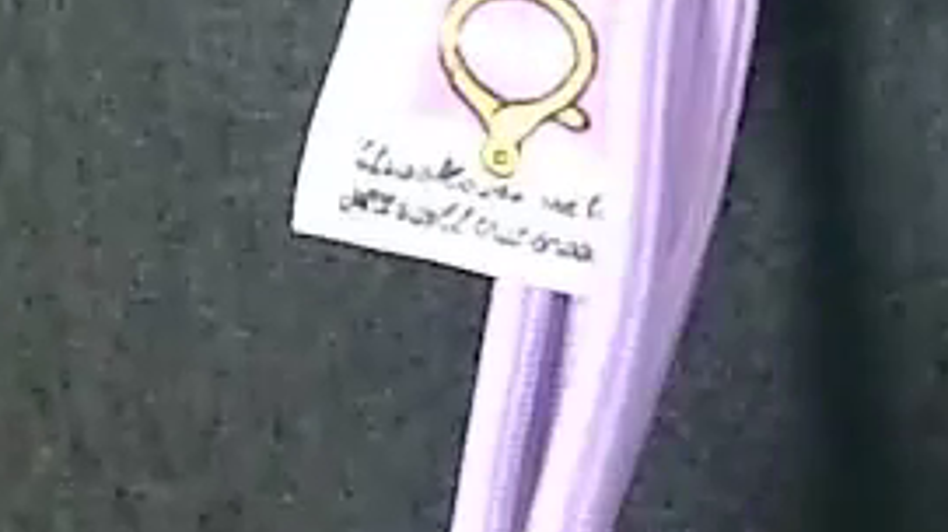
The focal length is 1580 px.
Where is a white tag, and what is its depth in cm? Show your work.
Pixel: (460, 134)
Edge pixels: (331, 66), (608, 122)
Apparent span = sqrt((608 - 331)**2 + (122 - 66)**2) = 283 px
Actual span ~ 2.5 cm
Depth = focal length * actual span / apparent span = 1580 * 2.5 / 283 = 14.0 cm
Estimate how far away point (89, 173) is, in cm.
17.7
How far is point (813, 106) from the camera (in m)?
0.159
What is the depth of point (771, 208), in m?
0.160
